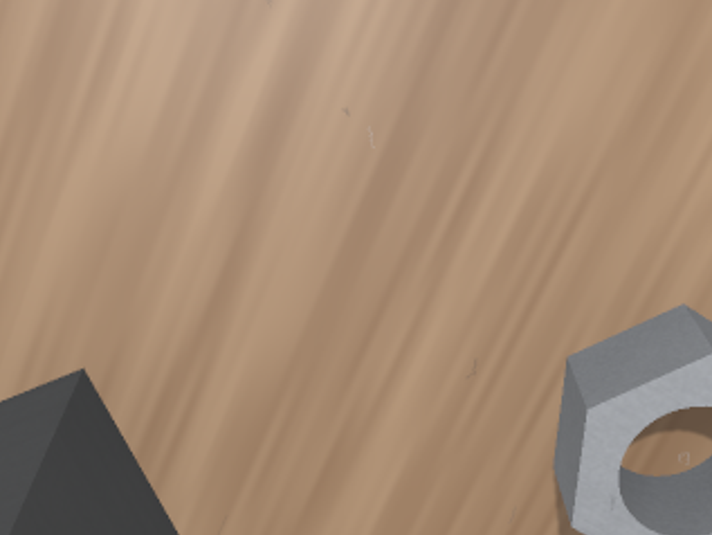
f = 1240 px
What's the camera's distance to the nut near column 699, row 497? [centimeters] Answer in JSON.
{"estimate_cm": 18.2}
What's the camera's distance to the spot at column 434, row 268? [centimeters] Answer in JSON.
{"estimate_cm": 17.7}
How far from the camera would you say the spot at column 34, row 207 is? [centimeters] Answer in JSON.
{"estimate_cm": 17.4}
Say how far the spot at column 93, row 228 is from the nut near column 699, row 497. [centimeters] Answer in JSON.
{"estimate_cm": 9.6}
